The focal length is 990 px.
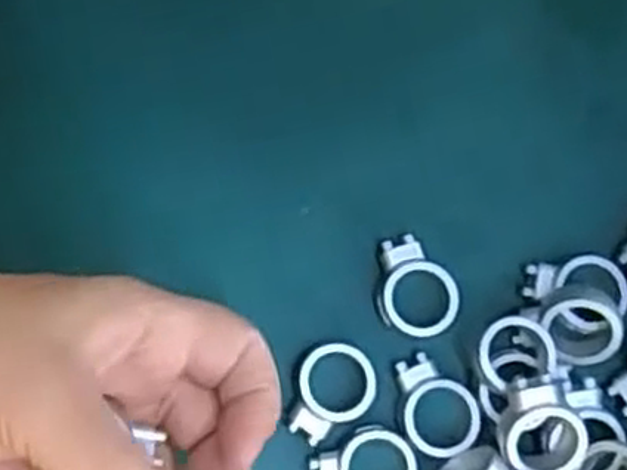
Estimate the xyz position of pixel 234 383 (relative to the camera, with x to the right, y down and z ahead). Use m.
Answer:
(-0.023, 0.042, 0.285)

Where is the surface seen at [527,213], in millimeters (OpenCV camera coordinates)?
(74, -8, 361)

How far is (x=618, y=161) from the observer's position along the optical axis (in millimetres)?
370

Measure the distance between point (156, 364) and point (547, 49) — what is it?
0.624 feet

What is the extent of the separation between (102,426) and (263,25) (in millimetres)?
175

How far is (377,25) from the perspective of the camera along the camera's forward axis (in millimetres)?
362

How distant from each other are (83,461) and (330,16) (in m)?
0.19

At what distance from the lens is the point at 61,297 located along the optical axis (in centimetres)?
26.4

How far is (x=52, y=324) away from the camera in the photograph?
10.05 inches

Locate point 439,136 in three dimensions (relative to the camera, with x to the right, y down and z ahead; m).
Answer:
(0.044, -0.035, 0.361)

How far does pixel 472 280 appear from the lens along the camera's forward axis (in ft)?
1.16

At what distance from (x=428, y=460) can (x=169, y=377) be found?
3.95 inches

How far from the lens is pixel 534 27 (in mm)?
372

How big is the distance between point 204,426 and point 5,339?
0.07 meters

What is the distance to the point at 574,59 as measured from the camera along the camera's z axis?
37.3cm

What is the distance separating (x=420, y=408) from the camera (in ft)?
1.12

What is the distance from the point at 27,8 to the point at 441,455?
0.687 ft

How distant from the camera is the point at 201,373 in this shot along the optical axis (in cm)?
28.6
